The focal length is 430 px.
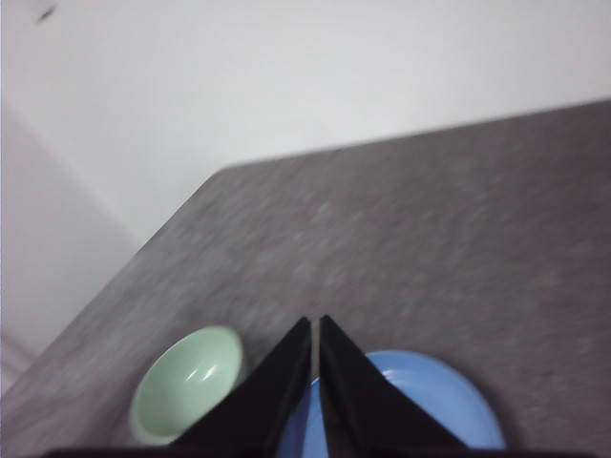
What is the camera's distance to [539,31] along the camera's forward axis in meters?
0.57

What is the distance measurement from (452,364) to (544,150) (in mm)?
339

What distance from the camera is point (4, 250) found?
1223 mm

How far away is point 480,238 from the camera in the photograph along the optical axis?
50.5 centimetres

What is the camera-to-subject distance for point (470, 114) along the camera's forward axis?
0.70 m

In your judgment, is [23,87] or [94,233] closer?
[23,87]

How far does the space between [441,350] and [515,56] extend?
43.4 cm

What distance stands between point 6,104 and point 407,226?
1.24 m

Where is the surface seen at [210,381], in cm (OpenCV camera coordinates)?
(-12.5, 18.7, 52.6)

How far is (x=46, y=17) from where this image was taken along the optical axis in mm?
953

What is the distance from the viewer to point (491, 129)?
670mm

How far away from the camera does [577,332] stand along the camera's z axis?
0.37 meters

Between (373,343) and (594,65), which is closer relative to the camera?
(373,343)

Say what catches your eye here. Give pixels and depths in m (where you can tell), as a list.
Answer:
- plate (430, 405)
- bowl (186, 381): 0.537 m

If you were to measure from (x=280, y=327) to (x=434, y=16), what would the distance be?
481mm

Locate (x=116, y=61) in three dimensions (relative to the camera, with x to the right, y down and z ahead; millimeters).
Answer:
(-436, -370, 963)

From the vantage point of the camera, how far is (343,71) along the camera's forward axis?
73.9 cm

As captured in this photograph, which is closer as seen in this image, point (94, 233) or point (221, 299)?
point (221, 299)
